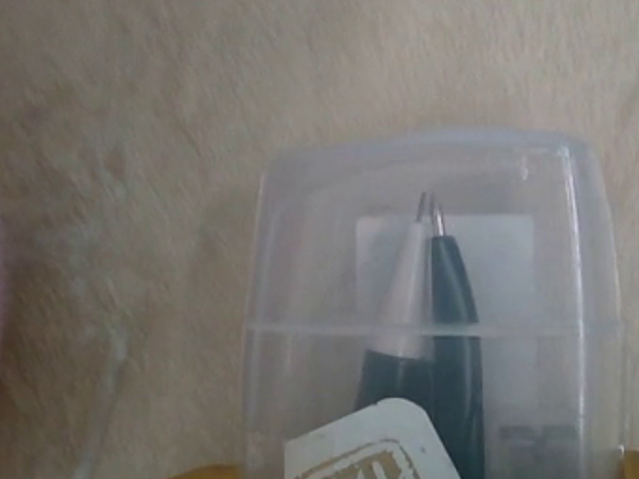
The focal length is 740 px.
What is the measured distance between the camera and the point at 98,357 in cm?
11.8

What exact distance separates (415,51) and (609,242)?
41 millimetres

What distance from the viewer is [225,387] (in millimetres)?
114

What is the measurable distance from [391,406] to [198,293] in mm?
42

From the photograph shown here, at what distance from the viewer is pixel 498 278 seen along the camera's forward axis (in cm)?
9.1

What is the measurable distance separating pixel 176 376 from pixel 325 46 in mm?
55

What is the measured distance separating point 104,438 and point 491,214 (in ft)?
0.221

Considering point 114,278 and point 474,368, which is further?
point 114,278

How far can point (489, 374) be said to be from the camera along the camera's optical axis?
86 mm

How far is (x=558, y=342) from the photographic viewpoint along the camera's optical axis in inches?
3.45

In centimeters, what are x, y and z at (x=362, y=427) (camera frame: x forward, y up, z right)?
(8.4, -2.1, 0.5)

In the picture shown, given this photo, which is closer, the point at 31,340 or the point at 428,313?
the point at 428,313

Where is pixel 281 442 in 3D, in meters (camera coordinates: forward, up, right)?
(0.093, -0.025, -0.004)

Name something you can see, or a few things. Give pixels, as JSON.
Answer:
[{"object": "small clear case", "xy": [432, 346]}]

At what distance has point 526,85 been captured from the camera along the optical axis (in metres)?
0.109

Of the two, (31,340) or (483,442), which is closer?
(483,442)

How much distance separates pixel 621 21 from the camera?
0.107 meters

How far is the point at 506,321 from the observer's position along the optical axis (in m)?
0.088
